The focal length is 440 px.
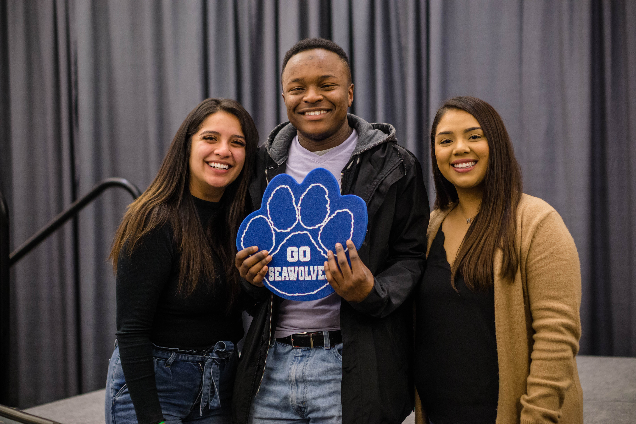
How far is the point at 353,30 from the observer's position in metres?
2.94

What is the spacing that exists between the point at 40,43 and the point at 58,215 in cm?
158

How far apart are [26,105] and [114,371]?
3126 mm

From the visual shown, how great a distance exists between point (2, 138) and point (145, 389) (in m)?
3.35

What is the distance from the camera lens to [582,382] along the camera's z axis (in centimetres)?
211

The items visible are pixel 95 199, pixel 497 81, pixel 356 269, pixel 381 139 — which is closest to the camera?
pixel 356 269

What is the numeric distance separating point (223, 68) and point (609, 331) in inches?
121

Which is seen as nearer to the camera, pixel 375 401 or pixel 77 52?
pixel 375 401

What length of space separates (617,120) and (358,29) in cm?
169

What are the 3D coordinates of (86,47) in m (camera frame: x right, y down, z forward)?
(-1.75, -1.25, 3.34)

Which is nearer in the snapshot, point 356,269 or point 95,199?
point 356,269

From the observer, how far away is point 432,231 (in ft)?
4.47

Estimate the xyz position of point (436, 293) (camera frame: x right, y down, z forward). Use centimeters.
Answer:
(33, 22, 121)

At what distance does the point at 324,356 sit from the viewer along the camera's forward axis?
120 centimetres

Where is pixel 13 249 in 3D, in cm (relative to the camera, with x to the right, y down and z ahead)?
(-239, 29, 347)

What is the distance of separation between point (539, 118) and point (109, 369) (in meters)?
2.64

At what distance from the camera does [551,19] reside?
2717mm

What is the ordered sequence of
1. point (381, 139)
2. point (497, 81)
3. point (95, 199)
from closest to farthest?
point (381, 139) < point (497, 81) < point (95, 199)

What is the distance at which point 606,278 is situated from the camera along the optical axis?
8.77ft

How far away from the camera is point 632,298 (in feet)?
8.64

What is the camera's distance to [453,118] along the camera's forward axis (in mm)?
1248

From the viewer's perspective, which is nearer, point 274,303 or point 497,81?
point 274,303

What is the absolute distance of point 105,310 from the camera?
11.0 ft
